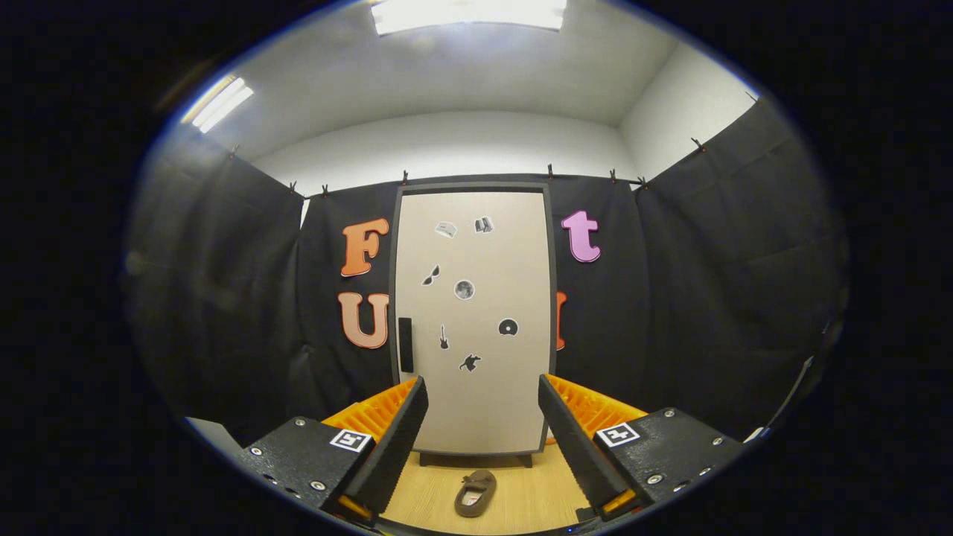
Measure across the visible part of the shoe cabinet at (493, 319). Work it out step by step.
Actual span ~ 34.5 cm
Edges: (395, 319), (555, 319)
Span in pixels = 555 - 395 = 160 px
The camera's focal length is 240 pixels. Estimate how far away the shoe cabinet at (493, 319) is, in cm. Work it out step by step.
Depth = focal length * actual span / span in pixels = 240 * 34.5 / 160 = 51.8 cm
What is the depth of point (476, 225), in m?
0.538
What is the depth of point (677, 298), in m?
0.832
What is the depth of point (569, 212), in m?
1.134
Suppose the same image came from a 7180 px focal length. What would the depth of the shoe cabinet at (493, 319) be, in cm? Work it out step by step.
Depth = focal length * actual span / span in pixels = 7180 * 34.5 / 160 = 1548.2 cm
